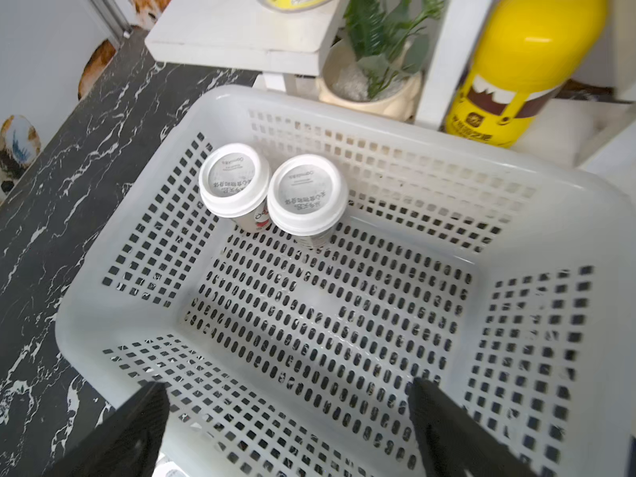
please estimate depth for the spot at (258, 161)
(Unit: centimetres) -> Approximately 24.4 cm
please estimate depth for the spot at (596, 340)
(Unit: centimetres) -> Approximately 16.3 cm
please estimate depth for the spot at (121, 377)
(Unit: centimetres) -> Approximately 17.6 cm
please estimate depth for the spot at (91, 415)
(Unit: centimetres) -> Approximately 26.0 cm
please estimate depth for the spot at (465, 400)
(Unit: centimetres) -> Approximately 22.5 cm
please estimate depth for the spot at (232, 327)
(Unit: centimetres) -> Approximately 27.6 cm
